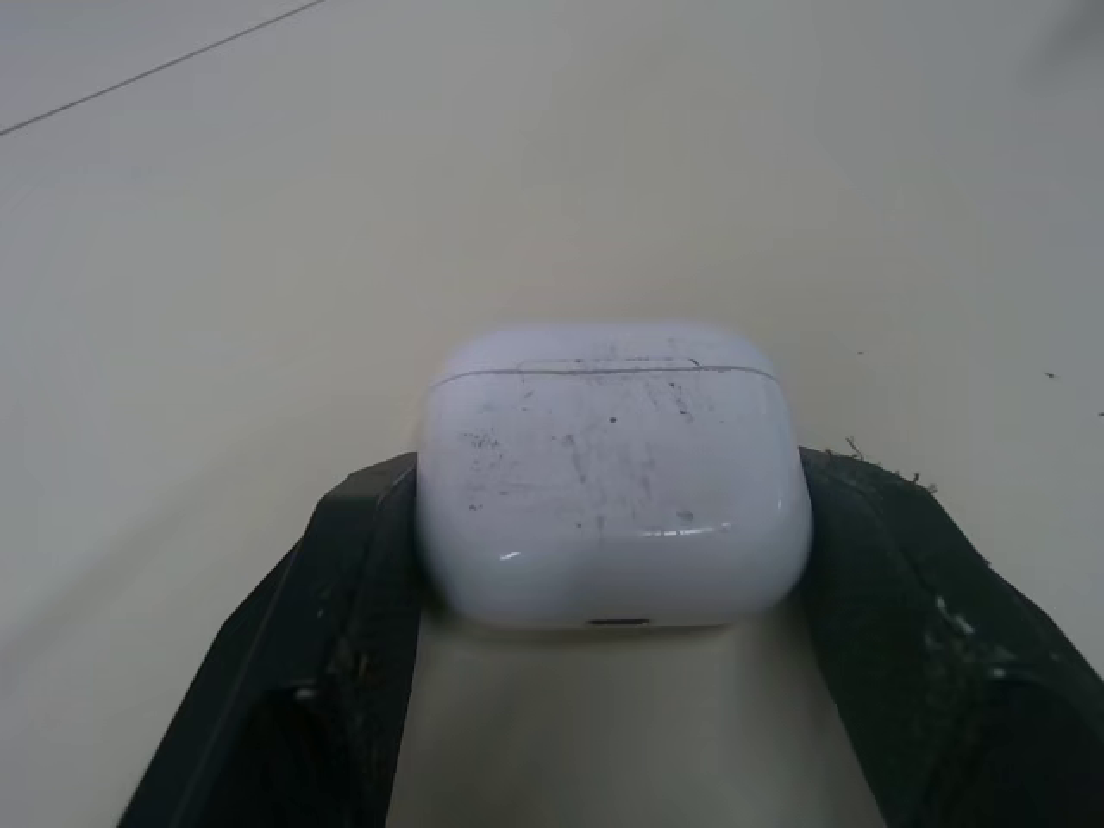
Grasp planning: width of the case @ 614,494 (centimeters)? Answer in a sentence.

In reality, the case @ 614,494 is 5 centimeters wide.

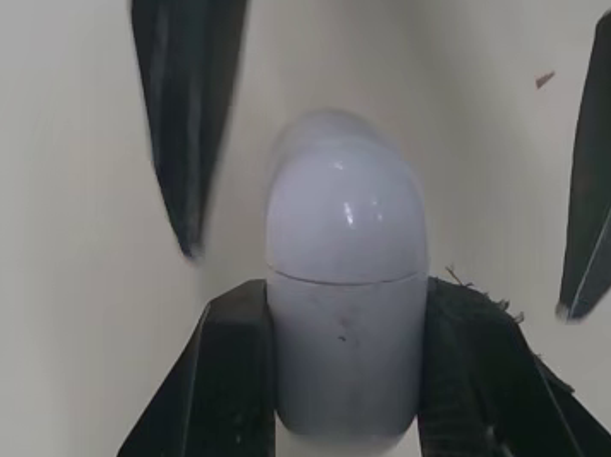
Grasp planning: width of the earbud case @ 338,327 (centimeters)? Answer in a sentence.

In reality, the earbud case @ 338,327 is 2 centimeters wide.

